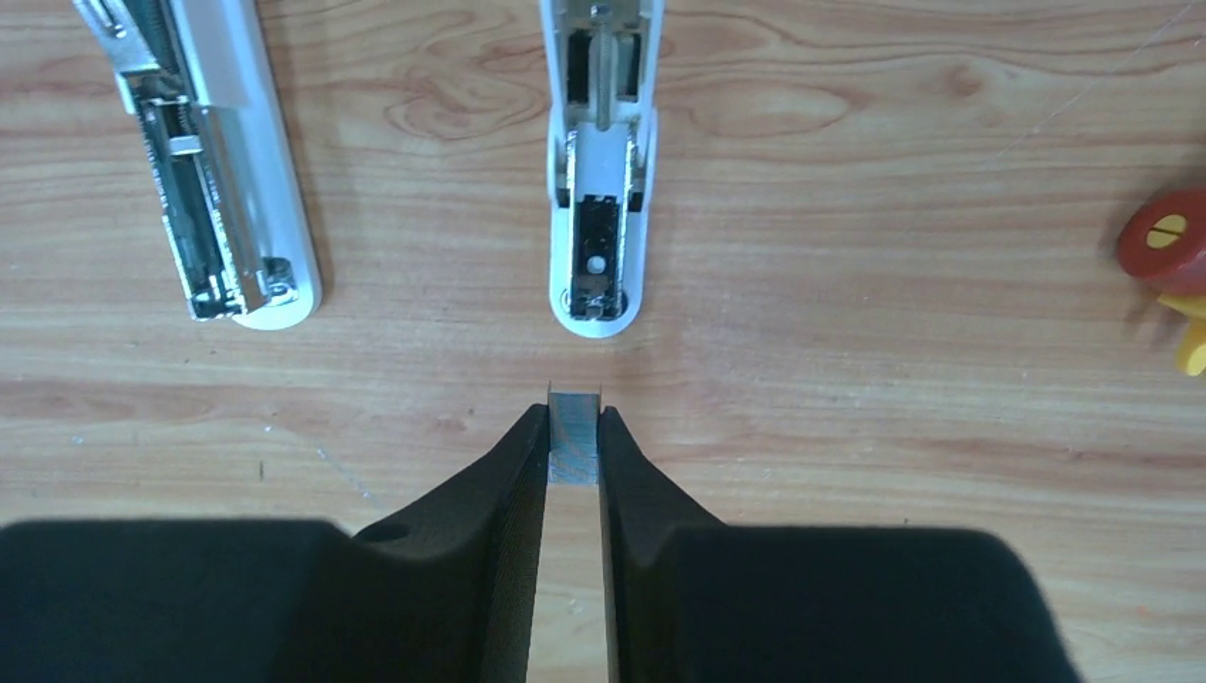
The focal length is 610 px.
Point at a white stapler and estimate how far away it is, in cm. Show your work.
Pixel: (182, 46)
Opposite edges: (154, 173), (281, 125)
Apparent size = sqrt((281 - 154)**2 + (173 - 125)**2) = 136 px
True size ~ 3.4 cm
Depth = focal length * true size / apparent size = 610 * 3.4 / 136 = 15.2 cm
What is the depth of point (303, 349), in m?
0.198
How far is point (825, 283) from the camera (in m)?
0.185
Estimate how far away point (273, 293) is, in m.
0.182
